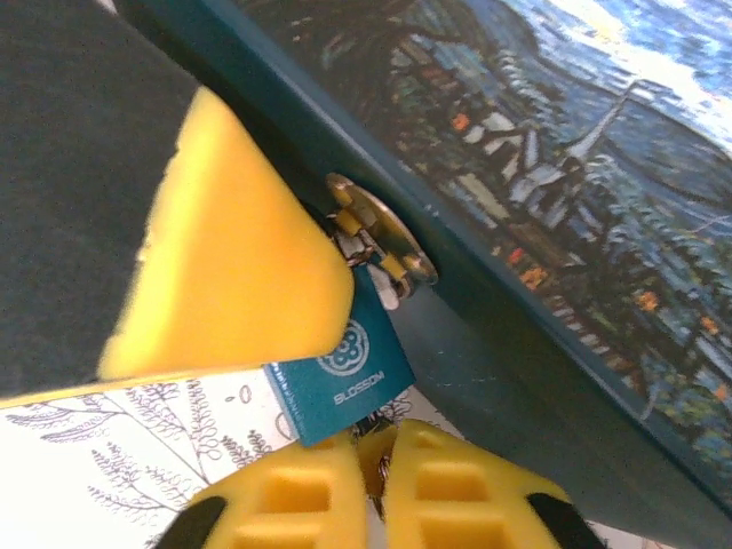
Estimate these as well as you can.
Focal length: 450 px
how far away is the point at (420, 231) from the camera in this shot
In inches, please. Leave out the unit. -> 2.4
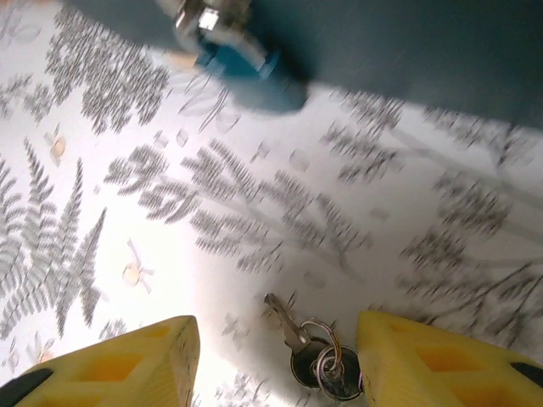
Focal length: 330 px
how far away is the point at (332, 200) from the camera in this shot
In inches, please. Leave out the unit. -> 3.9
